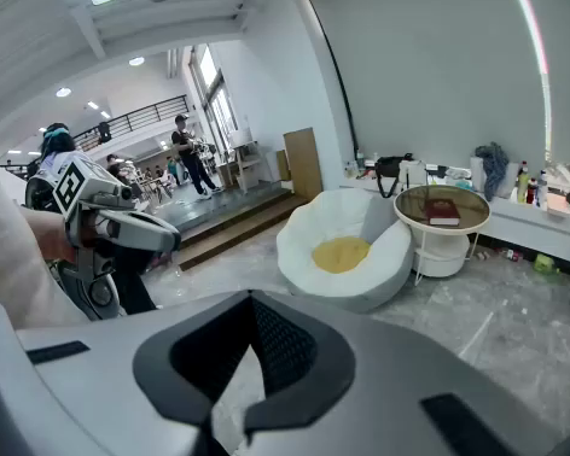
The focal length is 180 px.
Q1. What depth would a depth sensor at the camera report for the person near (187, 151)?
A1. Around 2.77 m.

